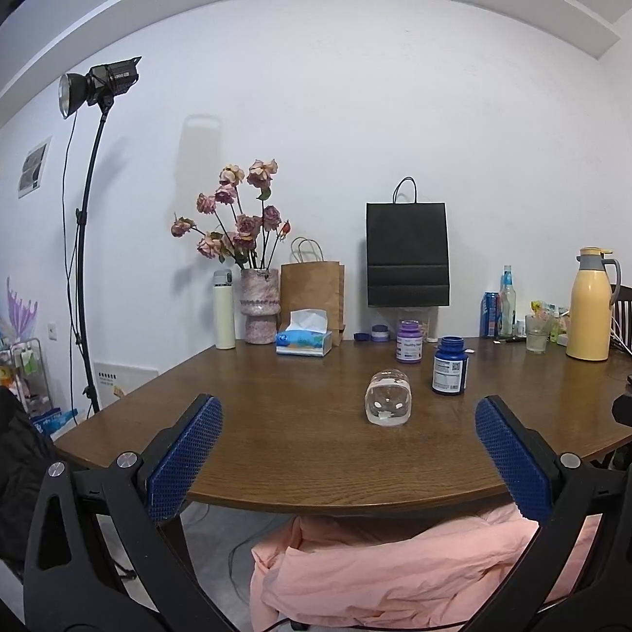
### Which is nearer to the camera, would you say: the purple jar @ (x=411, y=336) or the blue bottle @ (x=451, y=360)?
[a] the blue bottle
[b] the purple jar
a

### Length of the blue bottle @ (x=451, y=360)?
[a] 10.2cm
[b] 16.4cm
a

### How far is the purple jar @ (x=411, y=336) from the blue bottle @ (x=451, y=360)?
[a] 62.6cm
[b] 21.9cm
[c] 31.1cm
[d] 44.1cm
b

